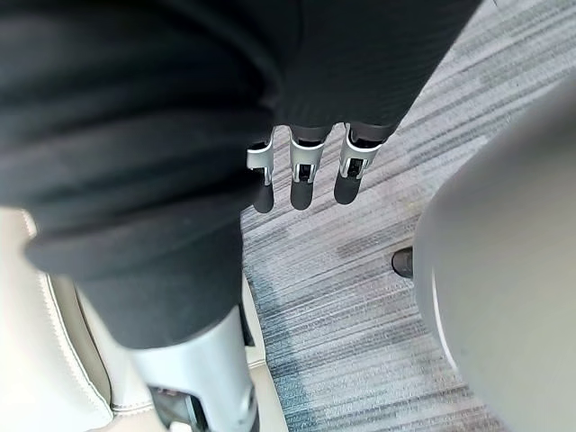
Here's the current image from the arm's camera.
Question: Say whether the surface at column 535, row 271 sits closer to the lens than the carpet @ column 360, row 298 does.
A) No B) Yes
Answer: B) Yes

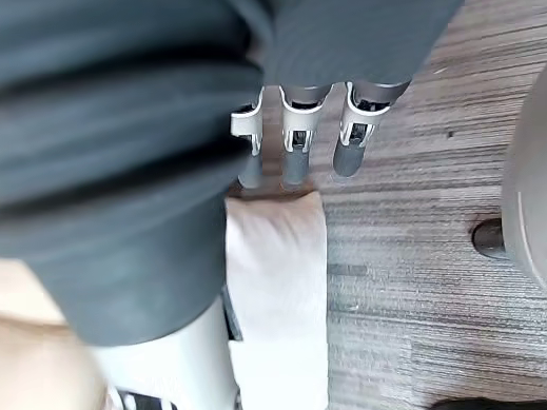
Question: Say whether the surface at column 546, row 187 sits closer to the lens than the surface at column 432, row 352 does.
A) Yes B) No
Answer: A) Yes

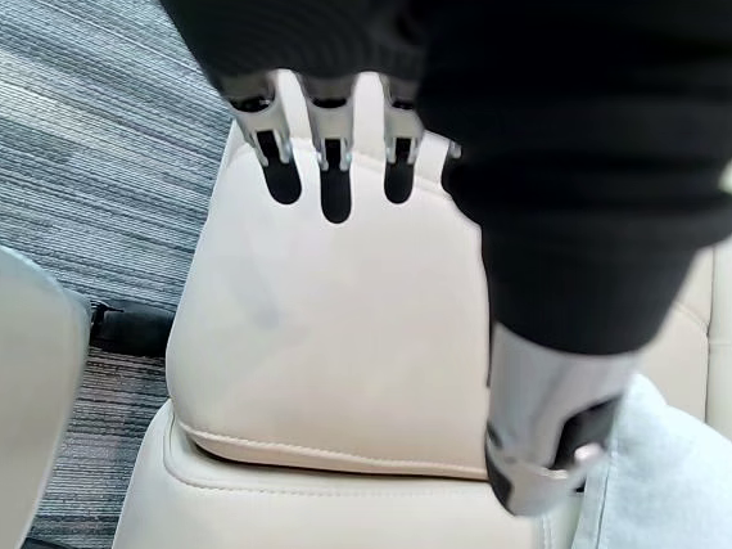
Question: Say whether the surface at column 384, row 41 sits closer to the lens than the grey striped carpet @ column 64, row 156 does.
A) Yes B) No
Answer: A) Yes

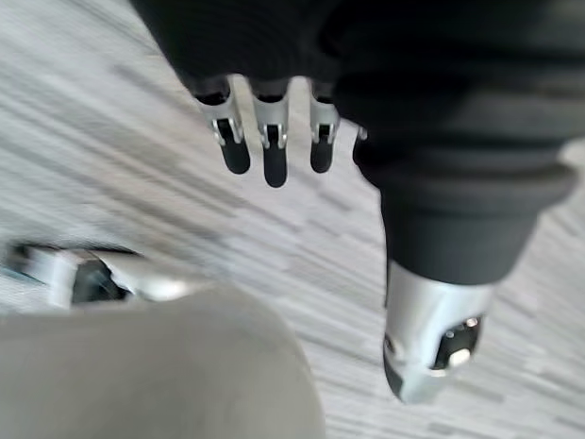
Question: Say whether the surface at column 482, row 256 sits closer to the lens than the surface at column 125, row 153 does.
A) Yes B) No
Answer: A) Yes

